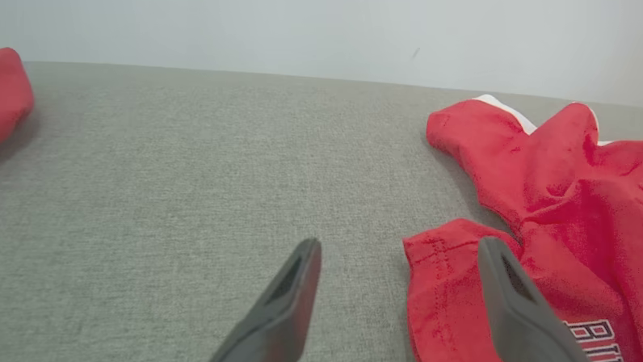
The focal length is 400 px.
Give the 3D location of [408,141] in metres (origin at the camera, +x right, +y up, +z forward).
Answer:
(0.069, 0.032, 0.312)

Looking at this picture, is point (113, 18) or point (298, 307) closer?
point (298, 307)

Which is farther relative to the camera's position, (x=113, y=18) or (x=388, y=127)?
(x=113, y=18)

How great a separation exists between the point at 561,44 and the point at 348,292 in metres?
0.645

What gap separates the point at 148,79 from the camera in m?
0.388

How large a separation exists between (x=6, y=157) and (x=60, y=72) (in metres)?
0.161

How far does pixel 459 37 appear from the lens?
607 millimetres

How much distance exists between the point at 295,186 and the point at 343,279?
78 millimetres

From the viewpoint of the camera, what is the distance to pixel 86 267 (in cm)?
19.5

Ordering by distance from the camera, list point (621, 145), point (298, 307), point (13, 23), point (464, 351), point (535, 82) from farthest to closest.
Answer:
point (535, 82) → point (13, 23) → point (621, 145) → point (464, 351) → point (298, 307)

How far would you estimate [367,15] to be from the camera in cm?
58.6

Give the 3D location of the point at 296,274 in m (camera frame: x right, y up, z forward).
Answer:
(-0.006, -0.023, 0.094)

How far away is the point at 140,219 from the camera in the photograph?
0.221 meters

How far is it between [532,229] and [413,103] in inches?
8.78

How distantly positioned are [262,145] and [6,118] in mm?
143

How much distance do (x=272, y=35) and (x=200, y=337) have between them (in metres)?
0.499

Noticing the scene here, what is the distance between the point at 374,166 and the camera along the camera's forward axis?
0.275 metres

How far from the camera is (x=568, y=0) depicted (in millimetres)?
587

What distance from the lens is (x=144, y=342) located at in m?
0.166

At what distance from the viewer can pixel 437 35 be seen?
1.982ft

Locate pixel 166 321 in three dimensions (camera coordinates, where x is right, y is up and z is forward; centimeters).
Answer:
(-6.7, -6.1, 17.4)

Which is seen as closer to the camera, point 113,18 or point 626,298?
point 626,298

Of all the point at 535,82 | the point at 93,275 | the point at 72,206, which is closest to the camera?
the point at 93,275
